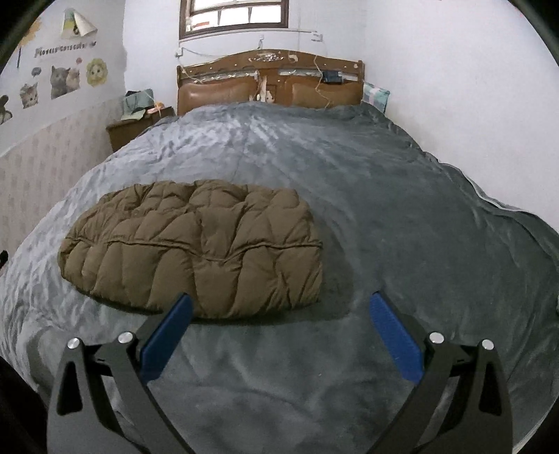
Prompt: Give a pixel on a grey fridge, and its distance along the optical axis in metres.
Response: I can't spot any grey fridge.

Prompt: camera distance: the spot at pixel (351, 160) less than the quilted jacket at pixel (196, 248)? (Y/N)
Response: N

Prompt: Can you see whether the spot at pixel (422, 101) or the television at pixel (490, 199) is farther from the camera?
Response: I'd need a view that shows the television, and this one doesn't.

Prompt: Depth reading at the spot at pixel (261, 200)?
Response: about 0.370 meters

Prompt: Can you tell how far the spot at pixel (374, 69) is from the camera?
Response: about 1.359 meters

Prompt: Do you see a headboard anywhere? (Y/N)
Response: Y

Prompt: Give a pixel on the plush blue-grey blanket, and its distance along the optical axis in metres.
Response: (402, 217), 0.489 meters

